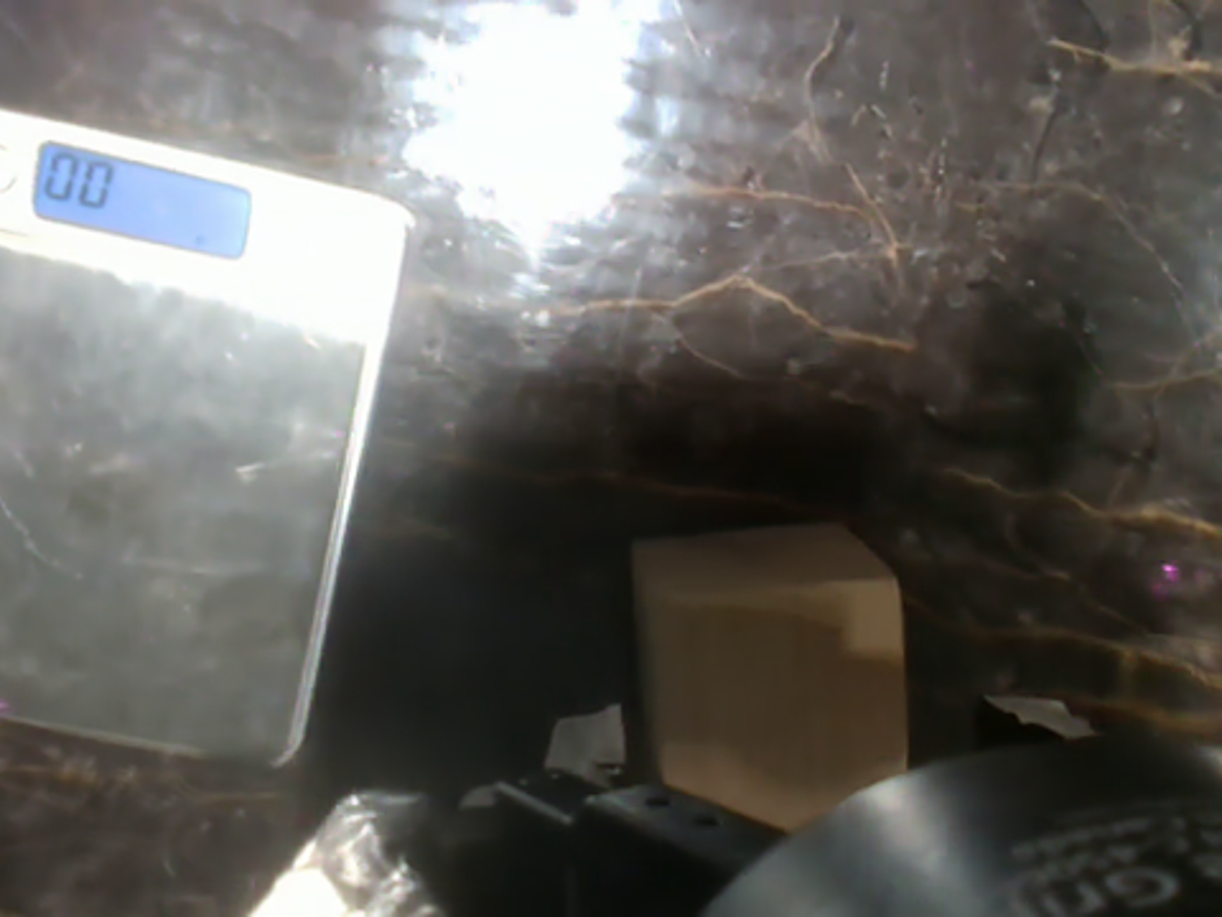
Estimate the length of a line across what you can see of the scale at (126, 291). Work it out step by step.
Real span ~ 12.5 cm
Edges: (29, 721), (151, 143)
Span in the image = sqrt((151 - 29)**2 + (721 - 143)**2) = 591 px
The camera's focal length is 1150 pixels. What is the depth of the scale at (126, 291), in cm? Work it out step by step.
Distance = focal length * real span / span in the image = 1150 * 12.5 / 591 = 24.3 cm
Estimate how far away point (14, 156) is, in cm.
23.5
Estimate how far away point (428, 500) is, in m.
0.260
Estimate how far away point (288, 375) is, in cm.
24.5
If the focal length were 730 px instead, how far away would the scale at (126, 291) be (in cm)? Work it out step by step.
Distance = focal length * real span / span in the image = 730 * 12.5 / 591 = 15.4 cm
